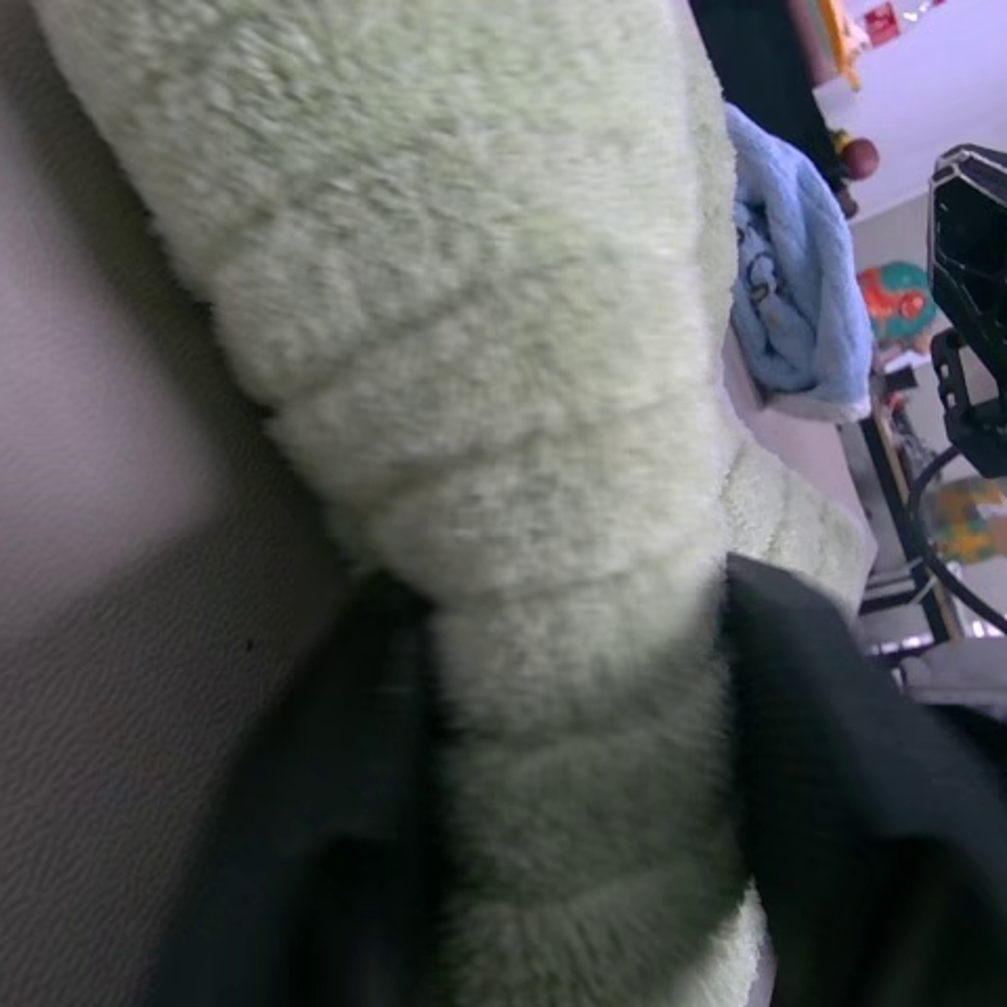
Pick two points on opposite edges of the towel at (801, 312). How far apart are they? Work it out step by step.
Real size ≈ 12.8 cm
Edge pixels: (796, 150), (805, 416)
Size in the image = √((805 - 796)² + (416 - 150)²) = 266 px
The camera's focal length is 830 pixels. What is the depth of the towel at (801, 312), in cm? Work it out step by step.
Distance = focal length × real size / size in the image = 830 × 12.8 / 266 = 39.9 cm
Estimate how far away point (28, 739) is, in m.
0.067
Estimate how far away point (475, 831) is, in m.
0.069
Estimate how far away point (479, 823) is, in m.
0.069
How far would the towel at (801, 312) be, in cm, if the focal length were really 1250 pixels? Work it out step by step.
Distance = focal length × real size / size in the image = 1250 × 12.8 / 266 = 60.2 cm
